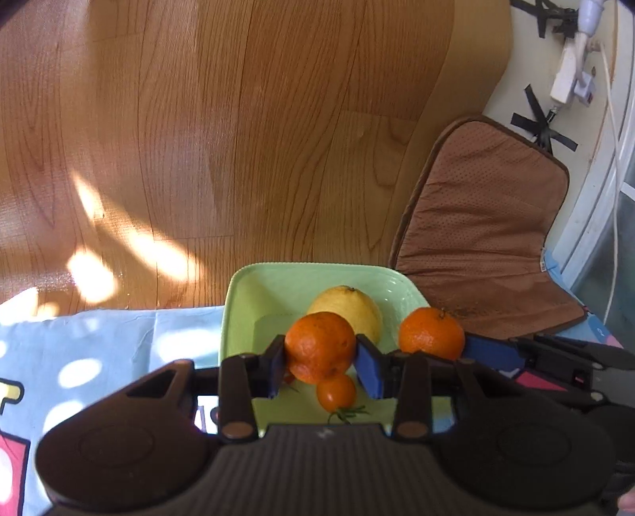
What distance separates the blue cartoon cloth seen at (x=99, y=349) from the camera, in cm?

Approximately 20.1 cm.

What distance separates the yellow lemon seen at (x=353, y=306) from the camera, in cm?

Approximately 22.6 cm.

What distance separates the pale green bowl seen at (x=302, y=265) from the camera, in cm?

Approximately 27.9 cm.

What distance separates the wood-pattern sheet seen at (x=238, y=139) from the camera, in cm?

Approximately 23.0 cm.

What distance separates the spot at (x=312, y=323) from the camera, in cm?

Approximately 13.7 cm.

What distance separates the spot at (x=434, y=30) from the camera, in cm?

Approximately 18.7 cm.

